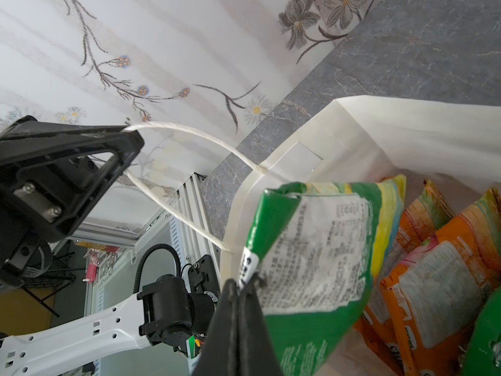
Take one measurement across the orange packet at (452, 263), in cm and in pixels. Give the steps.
Physical size ≈ 15.2 cm
Edges: (403, 362), (489, 189)
Size in pixels = √((489 − 403)² + (362 − 189)²) = 193 px
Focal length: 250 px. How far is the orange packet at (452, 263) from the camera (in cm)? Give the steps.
Distance from the camera = focal length × physical size ÷ size in pixels = 250 × 15.2 ÷ 193 = 19.7 cm
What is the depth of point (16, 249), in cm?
15.3
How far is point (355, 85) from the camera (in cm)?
46.0
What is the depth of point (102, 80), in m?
0.47
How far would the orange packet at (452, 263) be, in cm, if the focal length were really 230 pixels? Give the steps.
Distance from the camera = focal length × physical size ÷ size in pixels = 230 × 15.2 ÷ 193 = 18.1 cm
